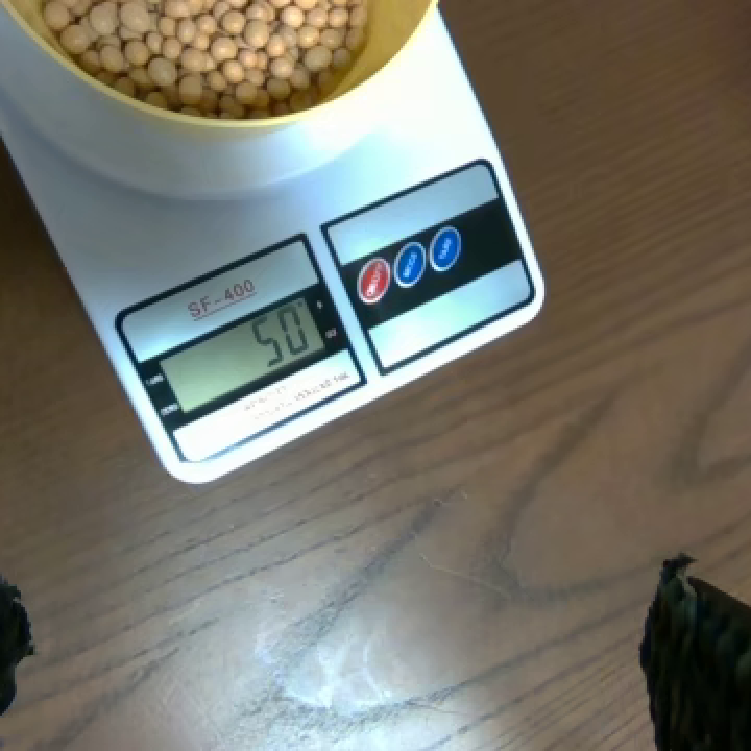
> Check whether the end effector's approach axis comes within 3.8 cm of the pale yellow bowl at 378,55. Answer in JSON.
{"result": false}
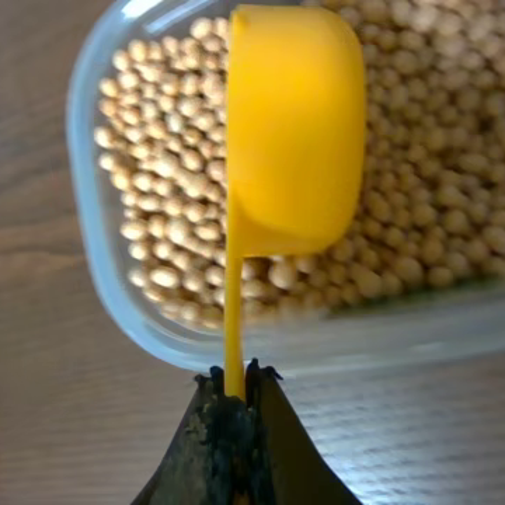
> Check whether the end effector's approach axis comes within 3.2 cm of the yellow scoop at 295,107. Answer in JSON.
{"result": false}
